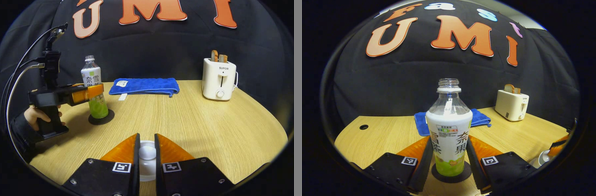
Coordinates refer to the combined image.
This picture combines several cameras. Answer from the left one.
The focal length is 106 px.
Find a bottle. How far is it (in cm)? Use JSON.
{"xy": [92, 75], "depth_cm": 24.2}
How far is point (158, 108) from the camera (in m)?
0.367
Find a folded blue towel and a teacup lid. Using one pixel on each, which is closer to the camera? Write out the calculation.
Folded blue towel: at (145, 86), depth ≈ 52.2 cm
Teacup lid: at (147, 153), depth ≈ 10.5 cm
Compare the depths: 10.5 < 52.2
Closer: teacup lid
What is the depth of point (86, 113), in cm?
34.0
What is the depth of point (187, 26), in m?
0.442
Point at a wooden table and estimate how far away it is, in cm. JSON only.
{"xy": [197, 122], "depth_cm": 26.2}
